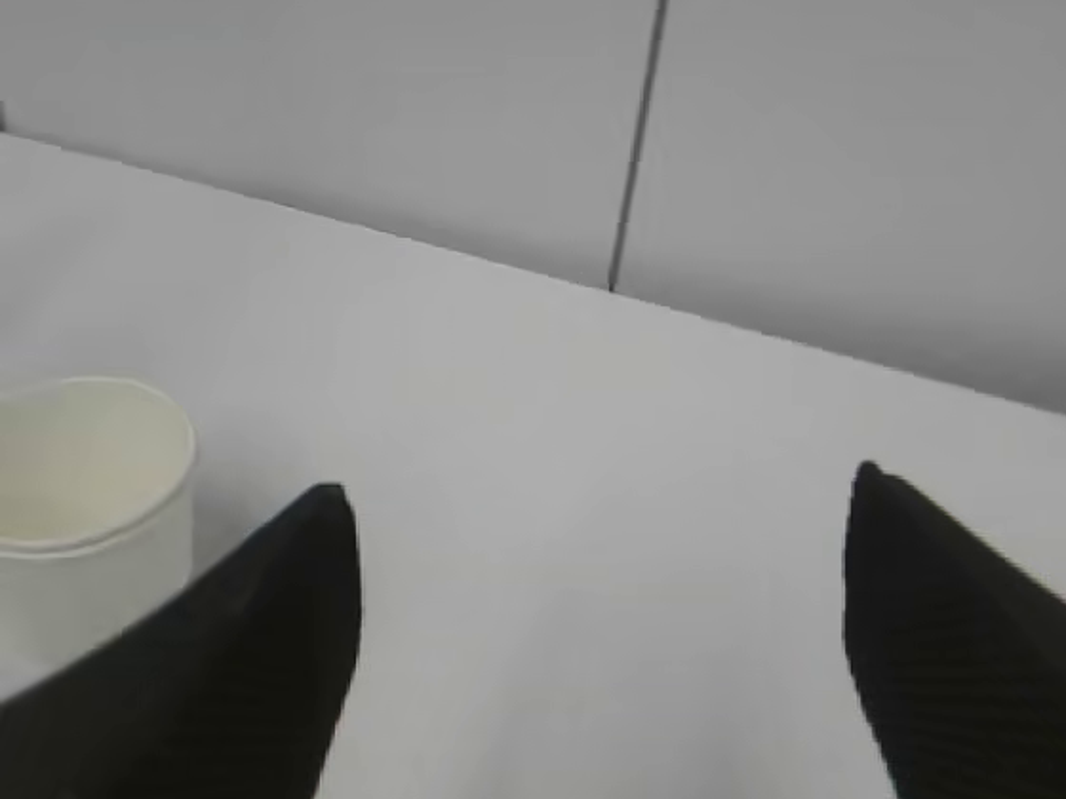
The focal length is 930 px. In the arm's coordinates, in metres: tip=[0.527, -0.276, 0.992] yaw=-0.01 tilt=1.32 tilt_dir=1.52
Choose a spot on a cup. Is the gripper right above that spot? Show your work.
Cup: pixel (88, 539)
Spot straight below the gripper: below the image
Offset right in the image ~ -0.123 m
Offset up in the image ~ 0.102 m
Image right, in the arm's axes = (cos(yaw), sin(yaw)) = (cos(-0.01), sin(-0.01)) = (1.000, -0.010)
Image up, in the arm's axes = (-sin(yaw), cos(yaw)) = (0.010, 1.000)
Move = offset right * image right + offset up * image up = -0.123 * (1.000, -0.010) + 0.102 * (0.010, 1.000) = (-0.122, 0.103) m
New position = tip + move = (0.527, -0.276) + (-0.122, 0.103) = (0.405, -0.173) m
Length of the move = sqrt((-0.122)**2 + 0.103**2) = 0.160 m
Lined up (within 0.02 m)? 0.160 >= 0.02, so no
